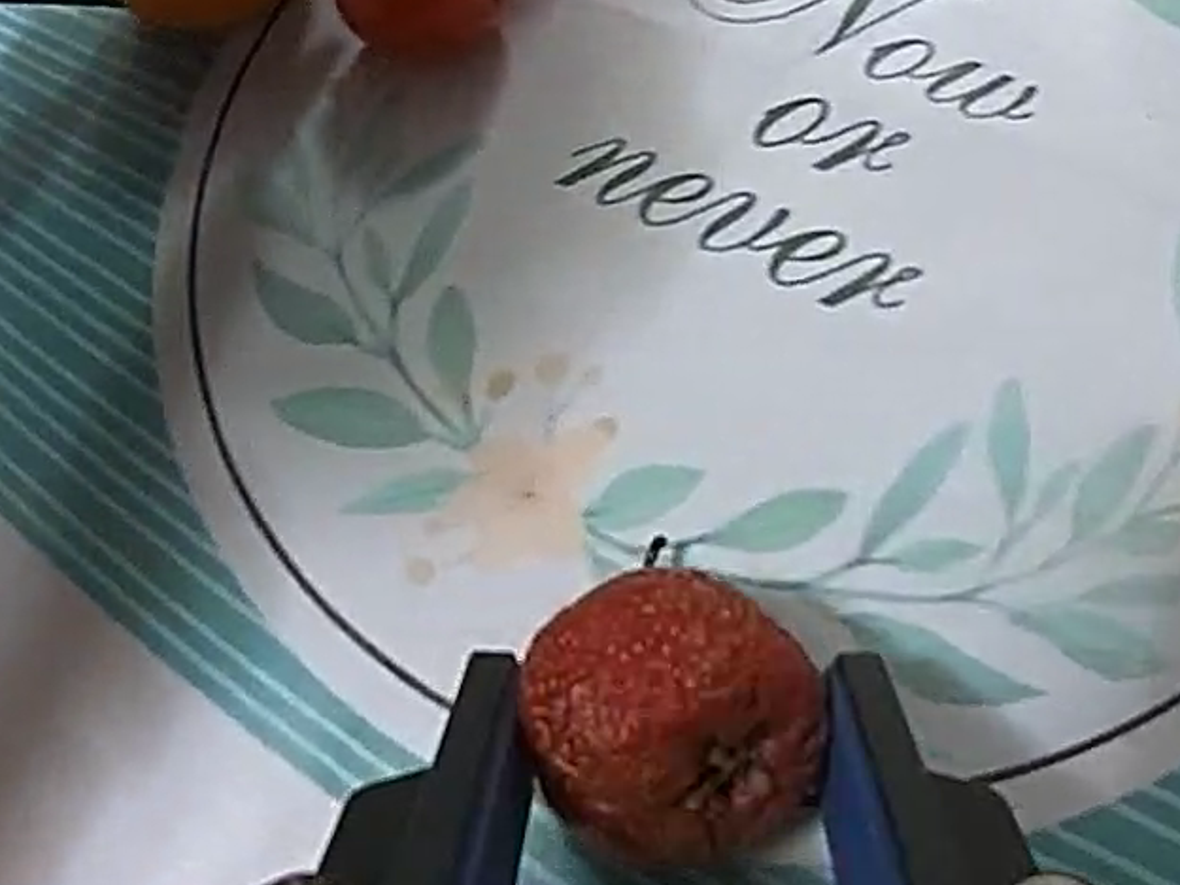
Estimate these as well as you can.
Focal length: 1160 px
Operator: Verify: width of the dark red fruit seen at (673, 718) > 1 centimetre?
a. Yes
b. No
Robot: a.
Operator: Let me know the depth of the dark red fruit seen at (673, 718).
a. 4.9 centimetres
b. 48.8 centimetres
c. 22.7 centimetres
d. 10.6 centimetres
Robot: d.
